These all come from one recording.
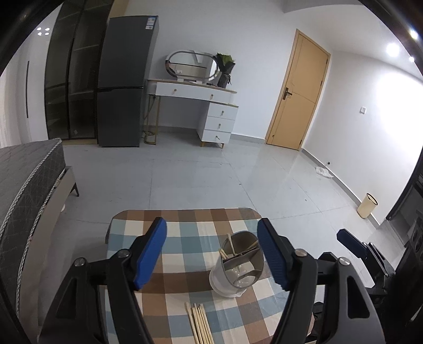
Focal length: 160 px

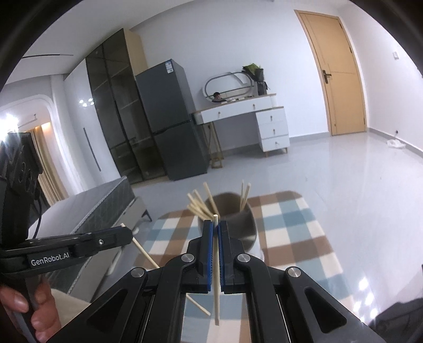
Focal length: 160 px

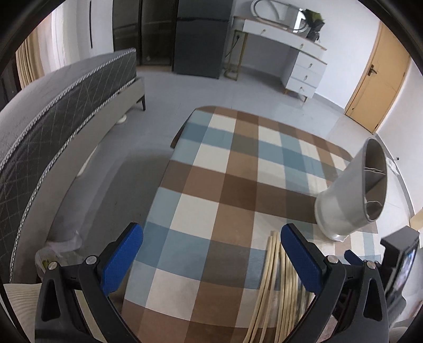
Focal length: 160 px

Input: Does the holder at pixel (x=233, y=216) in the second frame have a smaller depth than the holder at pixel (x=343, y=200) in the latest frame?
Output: Nope
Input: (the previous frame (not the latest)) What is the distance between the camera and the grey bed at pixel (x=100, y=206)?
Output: 0.83 m
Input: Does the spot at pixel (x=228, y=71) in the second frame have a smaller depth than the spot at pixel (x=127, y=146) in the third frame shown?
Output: Nope
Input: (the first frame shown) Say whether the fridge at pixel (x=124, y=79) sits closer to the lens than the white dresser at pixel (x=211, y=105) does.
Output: Yep
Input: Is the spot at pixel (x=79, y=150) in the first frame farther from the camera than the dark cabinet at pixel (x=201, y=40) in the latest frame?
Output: Yep
